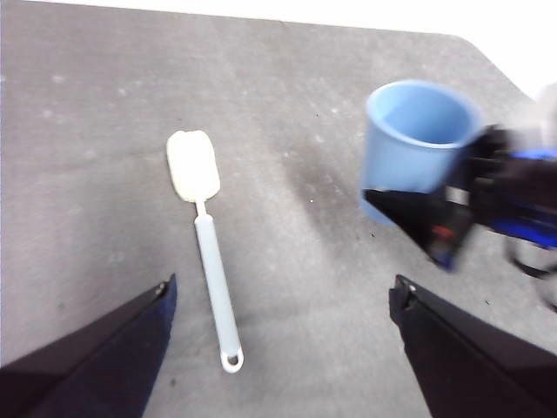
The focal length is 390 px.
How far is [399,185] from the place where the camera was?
0.328 metres

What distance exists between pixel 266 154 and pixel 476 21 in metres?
0.776

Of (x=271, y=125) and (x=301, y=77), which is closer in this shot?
(x=271, y=125)

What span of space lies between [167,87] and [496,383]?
59.3 cm

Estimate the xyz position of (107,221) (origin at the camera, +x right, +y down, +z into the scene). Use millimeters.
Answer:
(-190, 13, 423)

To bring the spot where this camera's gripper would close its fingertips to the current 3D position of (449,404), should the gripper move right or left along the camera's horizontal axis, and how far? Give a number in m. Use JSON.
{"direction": "right", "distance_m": 0.040}

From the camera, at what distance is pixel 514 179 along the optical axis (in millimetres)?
266

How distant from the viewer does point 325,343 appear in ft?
1.333

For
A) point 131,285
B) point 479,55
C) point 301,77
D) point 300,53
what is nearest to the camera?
point 131,285

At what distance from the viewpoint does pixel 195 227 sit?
0.449 metres

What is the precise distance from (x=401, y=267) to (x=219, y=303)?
0.240 metres

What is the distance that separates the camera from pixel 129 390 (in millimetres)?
98

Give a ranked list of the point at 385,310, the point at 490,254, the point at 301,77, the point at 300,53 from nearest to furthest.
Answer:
the point at 385,310, the point at 490,254, the point at 301,77, the point at 300,53

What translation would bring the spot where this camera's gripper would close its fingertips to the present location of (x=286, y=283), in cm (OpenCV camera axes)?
(0.2, 5.5, 30.4)

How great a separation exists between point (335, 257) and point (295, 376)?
6.00 inches

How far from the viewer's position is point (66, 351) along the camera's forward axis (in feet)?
0.275

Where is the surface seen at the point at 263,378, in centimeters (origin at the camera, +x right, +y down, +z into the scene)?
(-2.0, 15.6, 36.7)

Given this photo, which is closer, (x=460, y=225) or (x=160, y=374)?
(x=460, y=225)

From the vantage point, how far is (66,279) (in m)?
0.373

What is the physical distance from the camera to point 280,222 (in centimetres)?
49.0

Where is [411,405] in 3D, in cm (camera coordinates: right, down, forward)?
(12.4, 19.3, 39.2)

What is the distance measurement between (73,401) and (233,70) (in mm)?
643

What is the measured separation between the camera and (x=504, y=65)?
100.6cm

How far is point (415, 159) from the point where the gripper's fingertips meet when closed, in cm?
21.1

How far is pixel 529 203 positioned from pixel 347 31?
2.344ft

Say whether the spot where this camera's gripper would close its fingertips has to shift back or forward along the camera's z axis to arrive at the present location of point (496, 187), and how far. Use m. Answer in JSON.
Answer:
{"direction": "forward", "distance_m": 0.145}

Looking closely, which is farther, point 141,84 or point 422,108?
point 141,84
